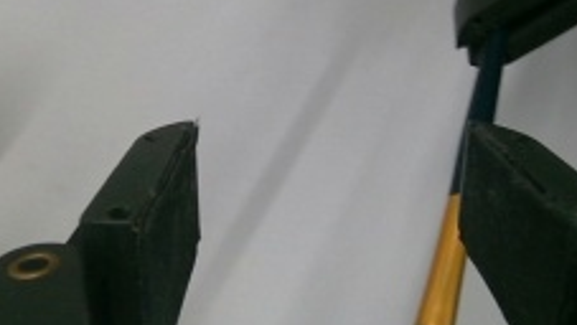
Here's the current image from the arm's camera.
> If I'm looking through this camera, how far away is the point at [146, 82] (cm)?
Around 25.1 centimeters.
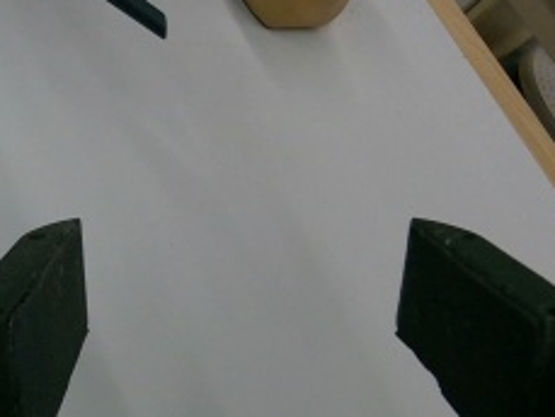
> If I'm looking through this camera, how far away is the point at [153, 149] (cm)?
Around 22.5 centimeters.
